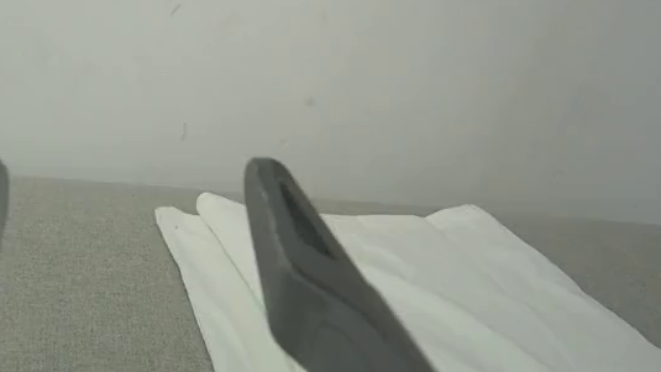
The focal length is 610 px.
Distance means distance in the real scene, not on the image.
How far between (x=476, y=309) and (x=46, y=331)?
0.262m

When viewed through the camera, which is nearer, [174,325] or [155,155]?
[174,325]

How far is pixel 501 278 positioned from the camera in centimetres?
48.0

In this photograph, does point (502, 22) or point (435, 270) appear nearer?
point (435, 270)

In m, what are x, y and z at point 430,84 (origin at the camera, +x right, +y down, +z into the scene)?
(0.099, -0.105, 0.669)

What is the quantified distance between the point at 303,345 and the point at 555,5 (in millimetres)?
652

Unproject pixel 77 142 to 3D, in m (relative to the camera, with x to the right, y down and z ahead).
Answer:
(-0.251, -0.038, 0.578)

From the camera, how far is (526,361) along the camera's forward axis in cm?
39.3

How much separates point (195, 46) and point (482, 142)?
1.112 ft

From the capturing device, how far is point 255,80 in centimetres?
60.4

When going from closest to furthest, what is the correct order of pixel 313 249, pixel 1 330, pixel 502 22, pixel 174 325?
pixel 313 249 < pixel 1 330 < pixel 174 325 < pixel 502 22

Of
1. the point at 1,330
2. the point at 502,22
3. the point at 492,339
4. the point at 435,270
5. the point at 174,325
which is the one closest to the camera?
the point at 1,330

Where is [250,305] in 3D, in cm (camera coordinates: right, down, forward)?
(-4.7, 6.9, 36.3)

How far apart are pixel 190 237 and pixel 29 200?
4.93 inches

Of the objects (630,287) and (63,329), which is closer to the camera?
(63,329)

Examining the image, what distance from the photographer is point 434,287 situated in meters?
0.439

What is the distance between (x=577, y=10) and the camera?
0.674 meters

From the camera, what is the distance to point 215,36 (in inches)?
22.25

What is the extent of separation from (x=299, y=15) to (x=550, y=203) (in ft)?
1.309

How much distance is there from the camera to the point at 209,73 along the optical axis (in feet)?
1.915

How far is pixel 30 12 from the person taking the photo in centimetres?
49.4

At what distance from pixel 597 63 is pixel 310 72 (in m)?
0.307

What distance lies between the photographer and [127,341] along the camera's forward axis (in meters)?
0.313
